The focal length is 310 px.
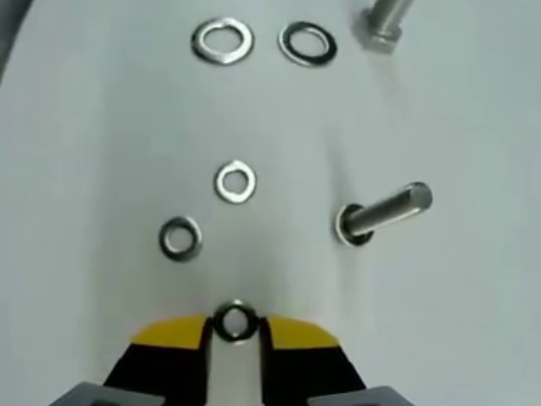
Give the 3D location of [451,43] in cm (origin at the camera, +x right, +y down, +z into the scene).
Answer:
(14.5, -11.7, 18.2)

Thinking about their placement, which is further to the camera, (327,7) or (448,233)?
(327,7)

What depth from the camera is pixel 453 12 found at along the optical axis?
0.196 metres

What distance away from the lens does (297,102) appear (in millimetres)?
151

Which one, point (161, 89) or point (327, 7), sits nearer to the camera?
point (161, 89)

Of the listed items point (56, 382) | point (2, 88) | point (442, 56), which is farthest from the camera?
point (442, 56)

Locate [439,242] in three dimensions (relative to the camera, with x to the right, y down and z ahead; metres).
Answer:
(0.091, 0.022, 0.145)

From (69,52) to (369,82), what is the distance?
0.184m

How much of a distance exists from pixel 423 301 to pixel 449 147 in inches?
3.49

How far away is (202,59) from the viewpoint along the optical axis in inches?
5.92

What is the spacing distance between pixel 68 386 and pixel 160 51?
18.8 centimetres

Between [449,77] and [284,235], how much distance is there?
16.0cm

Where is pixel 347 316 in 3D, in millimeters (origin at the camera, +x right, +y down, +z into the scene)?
(36, 52, 131)

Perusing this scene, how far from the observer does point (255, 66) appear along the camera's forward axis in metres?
0.153

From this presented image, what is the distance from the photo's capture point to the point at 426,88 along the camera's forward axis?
0.166 m

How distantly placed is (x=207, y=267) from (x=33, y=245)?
0.296 feet

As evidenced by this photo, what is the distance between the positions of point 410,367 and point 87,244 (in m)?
0.171

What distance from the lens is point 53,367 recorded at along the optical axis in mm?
106

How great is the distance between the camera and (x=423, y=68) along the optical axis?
170mm

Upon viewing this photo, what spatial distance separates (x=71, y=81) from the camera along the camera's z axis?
139 mm

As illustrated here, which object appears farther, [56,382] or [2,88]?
[2,88]

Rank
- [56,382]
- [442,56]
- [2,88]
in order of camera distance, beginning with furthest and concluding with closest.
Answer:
[442,56], [2,88], [56,382]

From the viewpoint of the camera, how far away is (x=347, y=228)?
5.13 inches
